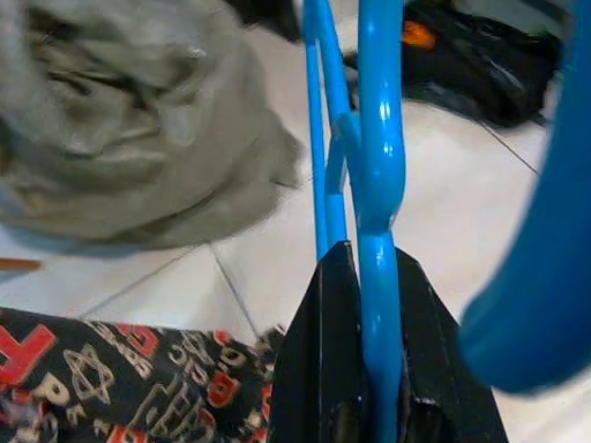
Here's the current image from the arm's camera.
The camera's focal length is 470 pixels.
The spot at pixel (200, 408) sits five hundred ninety-seven millimetres from the camera.
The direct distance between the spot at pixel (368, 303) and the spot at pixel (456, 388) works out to seventeen millimetres.
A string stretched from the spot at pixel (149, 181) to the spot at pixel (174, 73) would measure one hundred ninety-six millimetres.
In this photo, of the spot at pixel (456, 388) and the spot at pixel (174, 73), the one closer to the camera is the spot at pixel (456, 388).
